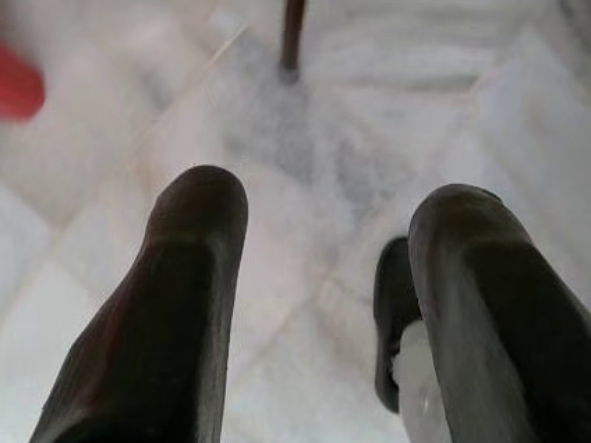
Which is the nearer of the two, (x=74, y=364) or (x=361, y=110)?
(x=74, y=364)

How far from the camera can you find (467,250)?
80 mm

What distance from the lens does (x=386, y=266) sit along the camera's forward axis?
632mm

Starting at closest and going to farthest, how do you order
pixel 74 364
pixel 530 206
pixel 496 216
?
pixel 74 364 → pixel 496 216 → pixel 530 206

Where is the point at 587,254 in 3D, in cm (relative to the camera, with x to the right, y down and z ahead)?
(32.9, 3.7, 64.2)

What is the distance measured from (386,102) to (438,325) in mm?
577

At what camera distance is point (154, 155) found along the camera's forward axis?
0.662 metres

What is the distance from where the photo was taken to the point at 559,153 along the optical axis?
638 mm

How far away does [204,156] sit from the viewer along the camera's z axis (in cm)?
65.7

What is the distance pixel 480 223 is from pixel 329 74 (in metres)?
0.585

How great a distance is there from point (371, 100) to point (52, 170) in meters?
0.390

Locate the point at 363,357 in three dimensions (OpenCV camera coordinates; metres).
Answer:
(0.076, 0.155, 0.654)

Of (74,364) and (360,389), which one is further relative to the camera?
(360,389)

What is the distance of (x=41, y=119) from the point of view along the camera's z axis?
669 mm

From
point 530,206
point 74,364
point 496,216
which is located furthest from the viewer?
point 530,206

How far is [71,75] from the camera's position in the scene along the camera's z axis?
0.665 metres

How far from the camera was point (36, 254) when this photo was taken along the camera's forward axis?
2.213 ft

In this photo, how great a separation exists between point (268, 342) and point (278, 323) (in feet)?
0.078

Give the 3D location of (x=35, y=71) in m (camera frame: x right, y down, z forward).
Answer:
(-0.311, -0.179, 0.655)

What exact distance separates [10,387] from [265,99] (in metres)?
0.462

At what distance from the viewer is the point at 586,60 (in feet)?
2.075

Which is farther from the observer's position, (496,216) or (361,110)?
(361,110)
